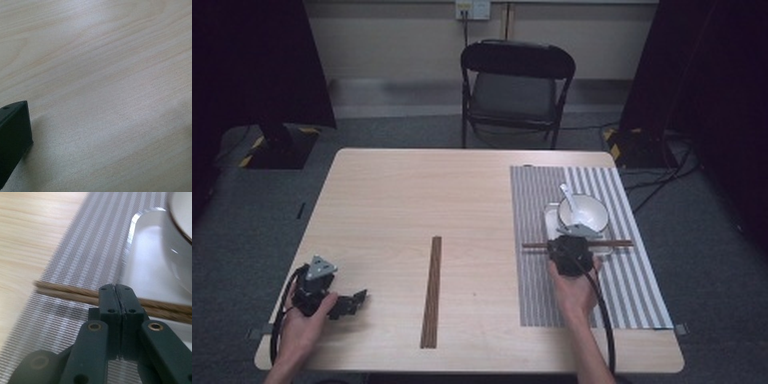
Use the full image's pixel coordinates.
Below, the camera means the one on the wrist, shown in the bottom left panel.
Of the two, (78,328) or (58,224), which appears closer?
(78,328)

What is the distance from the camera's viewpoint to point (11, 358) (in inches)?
4.92

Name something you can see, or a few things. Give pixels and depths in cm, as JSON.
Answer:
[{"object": "placemat", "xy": [89, 252], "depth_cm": 17.9}, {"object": "chopsticks", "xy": [61, 291], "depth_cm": 13.3}]

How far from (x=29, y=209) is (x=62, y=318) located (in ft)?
0.54

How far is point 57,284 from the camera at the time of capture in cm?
15.9

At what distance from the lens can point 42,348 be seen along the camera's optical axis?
128mm

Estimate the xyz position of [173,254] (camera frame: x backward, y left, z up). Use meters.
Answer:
(-0.106, -0.048, 0.021)

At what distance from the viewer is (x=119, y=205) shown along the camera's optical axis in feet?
0.73

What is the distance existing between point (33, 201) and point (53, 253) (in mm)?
106

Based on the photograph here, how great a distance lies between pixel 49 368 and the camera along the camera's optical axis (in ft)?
0.18

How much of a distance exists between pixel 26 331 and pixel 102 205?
0.583 ft

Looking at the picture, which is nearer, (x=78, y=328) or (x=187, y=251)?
(x=187, y=251)

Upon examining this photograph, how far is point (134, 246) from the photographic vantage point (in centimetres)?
17.7

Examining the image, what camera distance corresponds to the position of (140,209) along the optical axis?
216 mm

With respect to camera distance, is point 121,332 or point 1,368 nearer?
point 121,332

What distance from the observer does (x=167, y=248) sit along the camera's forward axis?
11.2cm

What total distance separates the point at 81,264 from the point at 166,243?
0.08 metres

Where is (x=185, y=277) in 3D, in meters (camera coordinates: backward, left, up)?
(-0.107, -0.056, 0.007)
